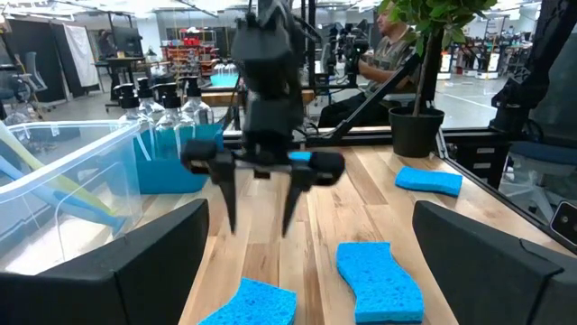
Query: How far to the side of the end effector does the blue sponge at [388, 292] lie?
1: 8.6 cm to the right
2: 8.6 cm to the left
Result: 1
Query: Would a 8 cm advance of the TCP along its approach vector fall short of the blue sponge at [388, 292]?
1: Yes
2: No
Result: 1
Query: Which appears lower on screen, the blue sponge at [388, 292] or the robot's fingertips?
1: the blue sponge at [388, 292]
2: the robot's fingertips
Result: 1
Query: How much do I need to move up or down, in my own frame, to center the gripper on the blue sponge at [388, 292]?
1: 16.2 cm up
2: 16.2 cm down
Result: 2
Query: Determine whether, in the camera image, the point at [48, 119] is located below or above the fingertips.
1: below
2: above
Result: 2
